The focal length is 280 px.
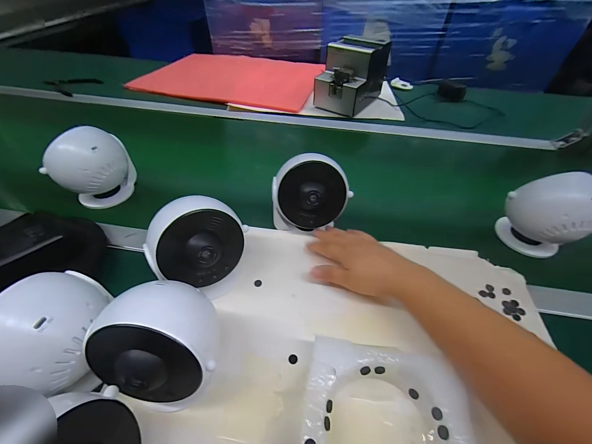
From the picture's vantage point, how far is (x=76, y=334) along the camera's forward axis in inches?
9.29

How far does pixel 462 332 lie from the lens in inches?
10.69

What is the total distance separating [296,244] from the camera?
398 millimetres

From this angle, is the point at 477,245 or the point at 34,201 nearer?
the point at 477,245

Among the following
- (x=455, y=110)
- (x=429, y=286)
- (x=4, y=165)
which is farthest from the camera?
(x=4, y=165)

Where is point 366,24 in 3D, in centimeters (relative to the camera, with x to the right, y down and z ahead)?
(24.3, -67.9, 94.4)

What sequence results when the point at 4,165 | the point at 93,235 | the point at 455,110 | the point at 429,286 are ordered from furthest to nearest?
the point at 4,165
the point at 455,110
the point at 93,235
the point at 429,286

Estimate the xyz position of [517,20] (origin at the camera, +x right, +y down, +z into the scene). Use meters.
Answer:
(0.701, -0.637, 0.872)

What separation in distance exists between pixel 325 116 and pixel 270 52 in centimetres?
46.7

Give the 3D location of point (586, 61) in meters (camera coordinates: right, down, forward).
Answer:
(1.092, -0.603, 1.035)

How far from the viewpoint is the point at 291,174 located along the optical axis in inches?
14.98

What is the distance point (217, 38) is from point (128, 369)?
1122mm

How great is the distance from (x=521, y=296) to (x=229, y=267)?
0.38m

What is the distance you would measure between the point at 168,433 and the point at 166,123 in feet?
4.49

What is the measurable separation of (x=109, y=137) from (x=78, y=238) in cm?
17.1

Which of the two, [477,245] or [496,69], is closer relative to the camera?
[477,245]

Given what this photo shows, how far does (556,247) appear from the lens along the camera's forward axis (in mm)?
427

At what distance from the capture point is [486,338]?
0.25 meters

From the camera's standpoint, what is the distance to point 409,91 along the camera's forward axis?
875mm

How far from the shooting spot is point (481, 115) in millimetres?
771

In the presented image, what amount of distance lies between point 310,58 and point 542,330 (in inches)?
40.86

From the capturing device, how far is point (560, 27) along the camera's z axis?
84.9 centimetres
